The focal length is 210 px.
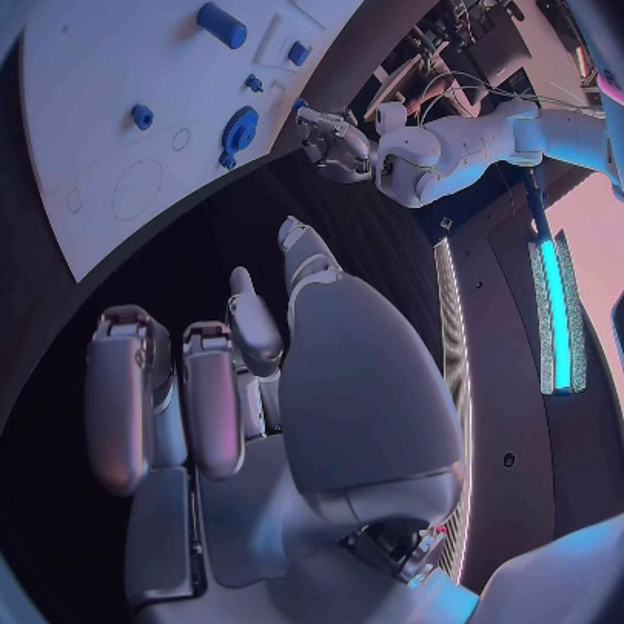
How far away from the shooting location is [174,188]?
0.686ft

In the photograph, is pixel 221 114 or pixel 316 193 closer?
pixel 221 114

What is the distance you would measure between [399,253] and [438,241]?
1.520 m

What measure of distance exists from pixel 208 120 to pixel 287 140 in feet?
0.969

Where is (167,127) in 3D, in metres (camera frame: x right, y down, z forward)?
(-0.134, -0.140, 0.135)

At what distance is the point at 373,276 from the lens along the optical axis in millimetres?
1071

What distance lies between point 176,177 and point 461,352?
1.801m

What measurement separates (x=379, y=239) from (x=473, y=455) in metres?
1.228

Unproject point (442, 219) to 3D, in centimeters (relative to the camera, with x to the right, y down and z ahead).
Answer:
(175.9, -97.9, 236.5)

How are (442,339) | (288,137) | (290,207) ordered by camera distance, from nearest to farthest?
1. (288,137)
2. (290,207)
3. (442,339)

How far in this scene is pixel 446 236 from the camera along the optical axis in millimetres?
2438

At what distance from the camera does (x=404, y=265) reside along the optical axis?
4.787ft

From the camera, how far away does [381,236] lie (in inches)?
53.11

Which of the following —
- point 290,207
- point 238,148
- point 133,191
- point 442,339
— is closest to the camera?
point 133,191

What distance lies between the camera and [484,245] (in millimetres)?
1762

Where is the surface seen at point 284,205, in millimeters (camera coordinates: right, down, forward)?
(-105, -328, 753)

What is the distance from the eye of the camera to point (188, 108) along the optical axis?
141 mm

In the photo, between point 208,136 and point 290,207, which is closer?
point 208,136

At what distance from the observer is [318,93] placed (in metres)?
0.348

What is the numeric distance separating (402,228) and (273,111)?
1817 millimetres

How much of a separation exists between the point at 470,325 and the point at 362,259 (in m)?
1.162

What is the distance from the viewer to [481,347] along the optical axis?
1.250 meters

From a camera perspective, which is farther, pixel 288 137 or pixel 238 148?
pixel 288 137
